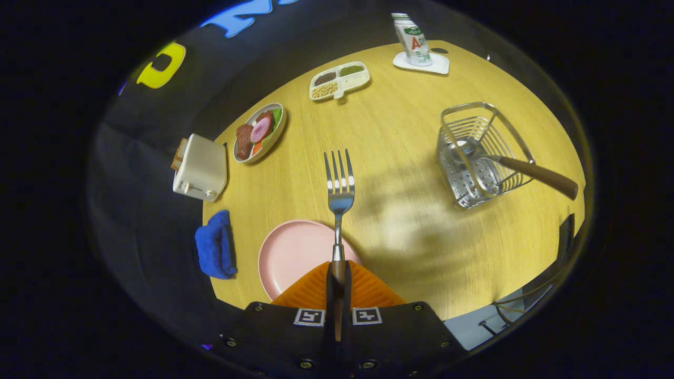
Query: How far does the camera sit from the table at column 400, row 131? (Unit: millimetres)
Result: The table at column 400, row 131 sits about 246 mm away.
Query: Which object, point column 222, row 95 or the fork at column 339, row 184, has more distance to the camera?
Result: Point column 222, row 95, it's more distant.
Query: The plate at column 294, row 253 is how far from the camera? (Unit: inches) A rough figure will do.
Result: That's 10 in.
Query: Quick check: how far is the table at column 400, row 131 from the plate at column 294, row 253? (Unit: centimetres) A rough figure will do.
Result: approx 28 cm
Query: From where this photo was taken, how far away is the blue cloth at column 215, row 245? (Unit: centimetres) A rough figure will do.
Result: It's about 30 cm away.
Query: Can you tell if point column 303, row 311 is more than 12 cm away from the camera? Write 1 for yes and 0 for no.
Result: 0
